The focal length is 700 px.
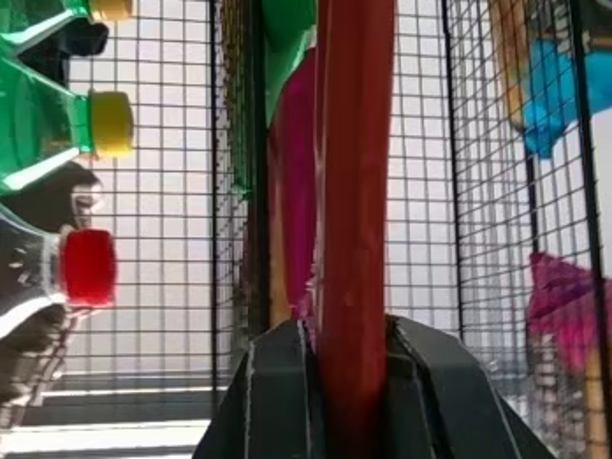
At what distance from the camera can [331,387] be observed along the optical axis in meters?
0.074

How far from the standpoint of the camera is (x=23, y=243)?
0.247 metres

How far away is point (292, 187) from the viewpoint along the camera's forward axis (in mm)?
170

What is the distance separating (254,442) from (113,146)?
27.1 centimetres

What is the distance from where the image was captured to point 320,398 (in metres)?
0.075

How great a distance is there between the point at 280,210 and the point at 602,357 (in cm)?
16.6

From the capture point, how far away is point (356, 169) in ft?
0.239

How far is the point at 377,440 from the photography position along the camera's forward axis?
0.242 ft

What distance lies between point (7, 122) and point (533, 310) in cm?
26.7

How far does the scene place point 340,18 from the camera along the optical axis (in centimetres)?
7.7

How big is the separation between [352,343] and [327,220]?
0.013 metres

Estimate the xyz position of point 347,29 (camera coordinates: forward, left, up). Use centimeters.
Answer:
(7.7, -0.4, 2.2)

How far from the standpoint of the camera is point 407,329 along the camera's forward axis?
85mm

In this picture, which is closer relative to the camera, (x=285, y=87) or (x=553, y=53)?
(x=285, y=87)

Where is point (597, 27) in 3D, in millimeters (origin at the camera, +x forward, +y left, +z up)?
(291, -117, 81)

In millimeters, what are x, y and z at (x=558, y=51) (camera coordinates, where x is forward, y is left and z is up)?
(323, -113, 79)

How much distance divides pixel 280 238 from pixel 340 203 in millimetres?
98

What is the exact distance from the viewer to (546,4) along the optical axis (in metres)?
0.324
